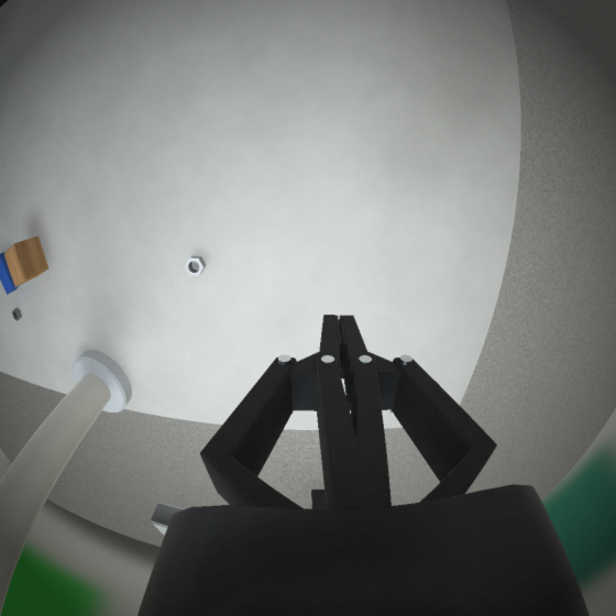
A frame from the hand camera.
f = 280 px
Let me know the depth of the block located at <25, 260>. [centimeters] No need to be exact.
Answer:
19
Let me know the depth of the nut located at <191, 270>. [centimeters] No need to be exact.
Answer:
24
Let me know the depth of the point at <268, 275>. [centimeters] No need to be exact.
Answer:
24
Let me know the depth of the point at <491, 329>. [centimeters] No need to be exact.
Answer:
128
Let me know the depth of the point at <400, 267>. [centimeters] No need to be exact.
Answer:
24
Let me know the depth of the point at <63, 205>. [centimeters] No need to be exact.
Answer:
20
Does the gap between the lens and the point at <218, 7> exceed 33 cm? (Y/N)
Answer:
N
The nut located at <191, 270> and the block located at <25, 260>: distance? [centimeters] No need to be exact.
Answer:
21
